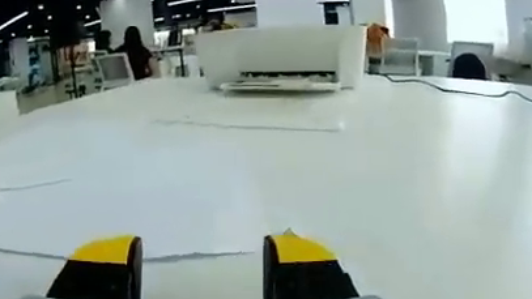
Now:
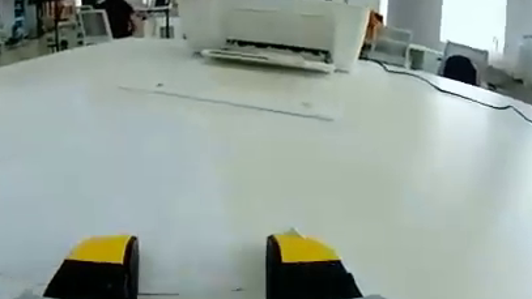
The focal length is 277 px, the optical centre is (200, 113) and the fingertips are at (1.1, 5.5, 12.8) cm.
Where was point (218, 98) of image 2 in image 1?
[237, 126]
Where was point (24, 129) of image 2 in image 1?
[69, 161]
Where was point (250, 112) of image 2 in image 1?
[265, 134]
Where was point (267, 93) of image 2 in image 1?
[281, 117]
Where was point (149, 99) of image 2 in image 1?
[176, 131]
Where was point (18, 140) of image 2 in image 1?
[66, 168]
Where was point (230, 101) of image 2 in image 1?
[248, 127]
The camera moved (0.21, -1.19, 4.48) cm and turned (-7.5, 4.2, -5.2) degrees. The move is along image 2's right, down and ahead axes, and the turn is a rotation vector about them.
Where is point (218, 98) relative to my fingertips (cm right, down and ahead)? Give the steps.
Same point in image 1: (237, 126)
Lens distortion: small
Without the rotation = (237, 126) rotated by (7.5, -4.2, 5.2) degrees = (217, 92)
Shift in y = 92 - 98 = -6 px, too small to triangulate
Depth by eye: about 34.2 cm
Right of the camera = (x - centre x) * depth / focal length = (218 - 200) * 34.2 / 277 = 2.2 cm
Down from the camera = (y - centre y) * depth / focal length = (98 - 113) * 34.2 / 277 = -1.9 cm
Offset = (right, down, depth) - fingertips = (2.2, -1.9, 34.2) - (1.1, 5.5, 12.8) = (1.1, -7.4, 21.4) cm
Between the fingers? no
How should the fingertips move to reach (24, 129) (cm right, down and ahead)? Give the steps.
Same point in image 1: (69, 161)
Lens distortion: too large to triangulate
Depth by eye: about 24.0 cm
Right of the camera: about -18.0 cm
Down from the camera: about 1.7 cm
Offset = (right, down, depth) - fingertips = (-18.0, 1.7, 24.0) - (1.1, 5.5, 12.8) = (-19.1, -3.8, 11.2) cm
Between the fingers? no
